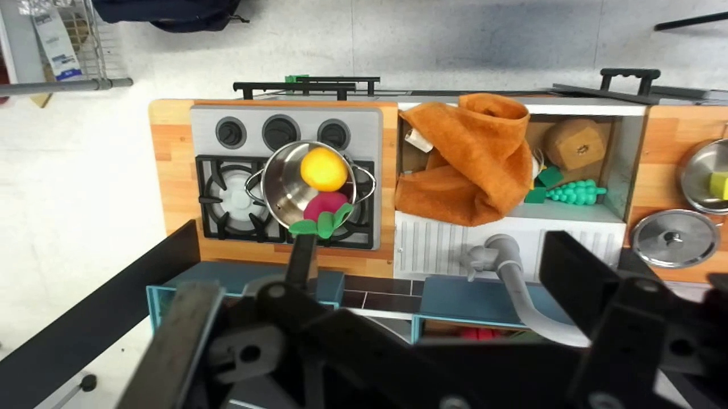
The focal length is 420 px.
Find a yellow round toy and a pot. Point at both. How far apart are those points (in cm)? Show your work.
Yellow round toy: at (324, 170), depth ≈ 53.3 cm
Pot: at (284, 184), depth ≈ 58.6 cm
Difference in the image plane ≈ 6.3 cm
Depth difference = 58.6 - 53.3 = 5.3 cm
Total distance = √(difference in the image plane² + depth difference²) = √(6.3² + 5.3²) = 8.2 cm
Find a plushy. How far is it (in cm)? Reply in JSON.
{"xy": [324, 205], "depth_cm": 54.9}
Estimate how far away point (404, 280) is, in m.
0.65
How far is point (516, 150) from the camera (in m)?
0.57
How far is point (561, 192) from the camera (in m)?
0.65
